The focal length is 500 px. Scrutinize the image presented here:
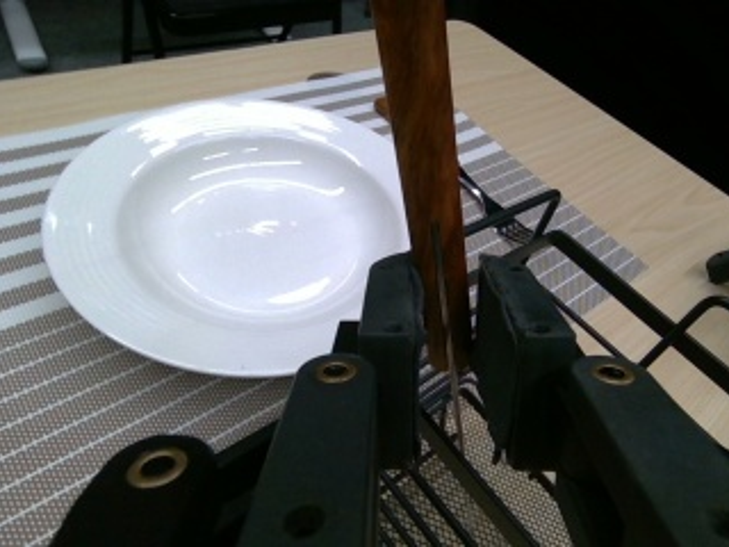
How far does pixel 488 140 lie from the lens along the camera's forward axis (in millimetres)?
419

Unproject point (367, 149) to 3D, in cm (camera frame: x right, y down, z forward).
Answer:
(0.3, -8.3, 33.1)

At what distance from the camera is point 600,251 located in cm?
34.6

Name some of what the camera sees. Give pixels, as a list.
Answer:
- wooden-handled utensil (420, 147)

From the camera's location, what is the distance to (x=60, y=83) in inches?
15.03

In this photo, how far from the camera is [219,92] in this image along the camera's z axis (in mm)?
405

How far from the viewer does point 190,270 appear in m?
0.276

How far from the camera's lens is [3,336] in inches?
9.62

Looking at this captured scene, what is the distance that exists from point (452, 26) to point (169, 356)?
51.3 centimetres

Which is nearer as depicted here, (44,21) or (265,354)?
(265,354)

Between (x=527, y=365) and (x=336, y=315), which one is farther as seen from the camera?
(x=336, y=315)

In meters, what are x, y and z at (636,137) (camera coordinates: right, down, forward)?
(0.268, -0.133, 0.464)

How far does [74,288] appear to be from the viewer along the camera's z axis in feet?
0.742

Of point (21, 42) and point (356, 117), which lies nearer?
point (356, 117)

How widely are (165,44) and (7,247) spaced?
3.936 feet

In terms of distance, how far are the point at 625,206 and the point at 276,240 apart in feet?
0.926

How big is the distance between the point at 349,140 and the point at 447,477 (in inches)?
8.65

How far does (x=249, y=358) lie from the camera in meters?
0.217
